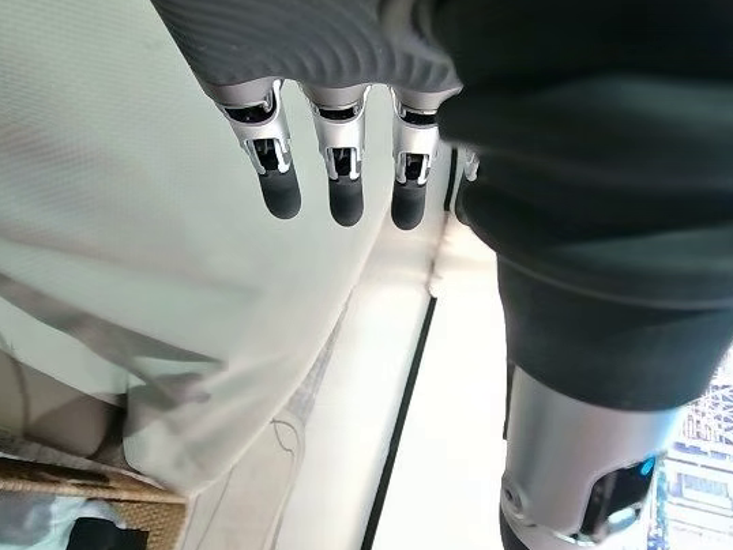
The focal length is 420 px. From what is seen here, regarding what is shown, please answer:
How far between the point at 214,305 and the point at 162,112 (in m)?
0.147

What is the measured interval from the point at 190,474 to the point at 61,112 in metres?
0.457

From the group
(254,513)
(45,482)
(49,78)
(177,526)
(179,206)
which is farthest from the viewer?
(254,513)

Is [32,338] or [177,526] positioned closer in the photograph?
[32,338]

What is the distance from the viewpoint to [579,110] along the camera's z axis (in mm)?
48

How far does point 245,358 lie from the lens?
39.6cm

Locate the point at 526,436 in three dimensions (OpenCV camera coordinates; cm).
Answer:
(2.6, 2.7, 6.8)

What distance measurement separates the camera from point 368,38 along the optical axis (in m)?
0.075

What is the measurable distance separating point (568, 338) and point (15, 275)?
0.346 metres

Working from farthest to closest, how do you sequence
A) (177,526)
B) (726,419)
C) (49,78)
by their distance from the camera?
(726,419) > (177,526) > (49,78)

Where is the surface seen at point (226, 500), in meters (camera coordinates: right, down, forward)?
(-0.324, 0.528, 0.966)

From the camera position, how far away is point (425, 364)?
2299 mm

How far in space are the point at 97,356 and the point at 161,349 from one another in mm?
70

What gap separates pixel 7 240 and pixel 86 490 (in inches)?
11.06

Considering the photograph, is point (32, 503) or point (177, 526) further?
point (177, 526)

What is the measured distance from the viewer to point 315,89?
0.107 m

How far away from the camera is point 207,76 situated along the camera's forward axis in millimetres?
96

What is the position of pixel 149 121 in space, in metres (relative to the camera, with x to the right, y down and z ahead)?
(-0.119, -0.083, 0.246)

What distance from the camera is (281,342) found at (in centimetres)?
41.0

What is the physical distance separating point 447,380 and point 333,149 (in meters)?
2.193

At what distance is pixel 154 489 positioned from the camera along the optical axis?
1.644 ft

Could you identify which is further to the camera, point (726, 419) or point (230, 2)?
point (726, 419)

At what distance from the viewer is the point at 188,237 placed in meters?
0.295
